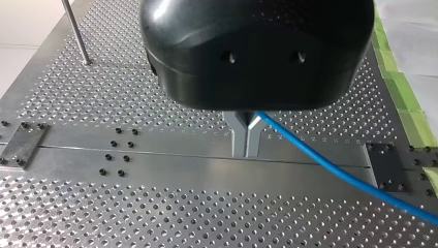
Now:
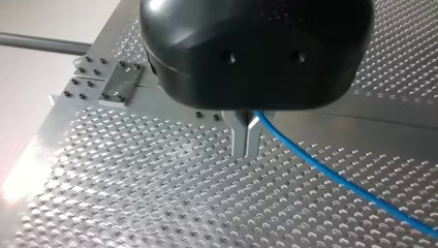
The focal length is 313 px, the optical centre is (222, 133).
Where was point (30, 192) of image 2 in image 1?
out of view
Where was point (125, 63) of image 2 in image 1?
[28, 124]
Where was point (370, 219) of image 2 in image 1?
out of view
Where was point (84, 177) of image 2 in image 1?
out of view
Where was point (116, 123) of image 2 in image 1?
[12, 190]
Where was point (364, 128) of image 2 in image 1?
[265, 172]
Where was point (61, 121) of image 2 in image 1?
out of view
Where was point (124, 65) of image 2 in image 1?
[26, 126]
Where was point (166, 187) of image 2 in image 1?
out of view
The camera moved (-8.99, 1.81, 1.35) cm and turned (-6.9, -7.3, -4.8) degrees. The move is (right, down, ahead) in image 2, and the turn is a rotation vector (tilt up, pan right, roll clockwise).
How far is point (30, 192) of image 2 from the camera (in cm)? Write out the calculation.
In image 1: out of view, so can't triangulate
Estimated depth ≈ 45.6 cm
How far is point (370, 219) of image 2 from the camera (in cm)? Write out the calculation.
In image 1: out of view, so can't triangulate
Estimated depth ≈ 42.2 cm
